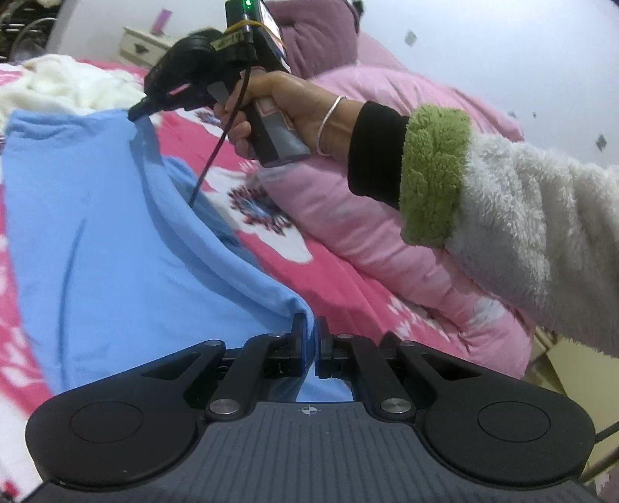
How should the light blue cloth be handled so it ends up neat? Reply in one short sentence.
Grip it gently by an edge and smooth out the creases as you lay it flat.
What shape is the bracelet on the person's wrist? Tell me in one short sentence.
It is a thin, rounded band that curves around the wrist.
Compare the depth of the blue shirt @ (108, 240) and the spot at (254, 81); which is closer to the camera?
The blue shirt @ (108, 240)
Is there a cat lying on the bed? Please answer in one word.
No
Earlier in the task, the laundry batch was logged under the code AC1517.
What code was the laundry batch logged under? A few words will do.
Code AC1517
